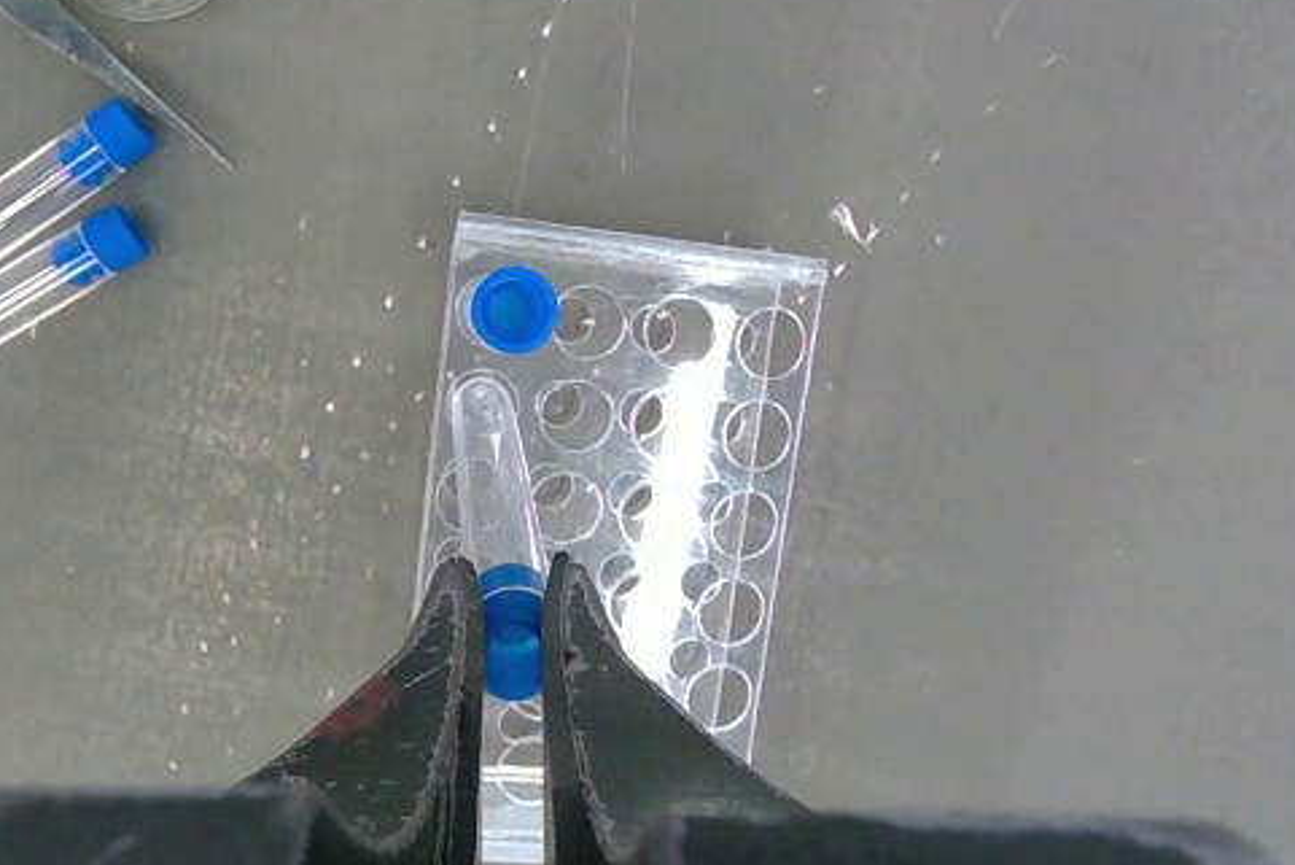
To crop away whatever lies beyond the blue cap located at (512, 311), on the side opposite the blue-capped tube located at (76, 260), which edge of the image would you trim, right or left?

Right.

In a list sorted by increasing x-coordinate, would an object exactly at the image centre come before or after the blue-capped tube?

After.

